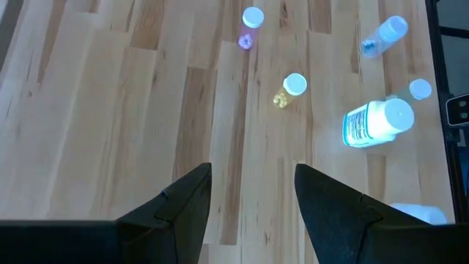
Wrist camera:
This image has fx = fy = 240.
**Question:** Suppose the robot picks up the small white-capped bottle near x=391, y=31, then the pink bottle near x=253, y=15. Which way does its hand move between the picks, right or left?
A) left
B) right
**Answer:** A)

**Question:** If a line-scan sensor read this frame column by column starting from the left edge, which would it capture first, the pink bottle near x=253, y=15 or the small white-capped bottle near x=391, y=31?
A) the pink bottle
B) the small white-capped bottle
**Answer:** A)

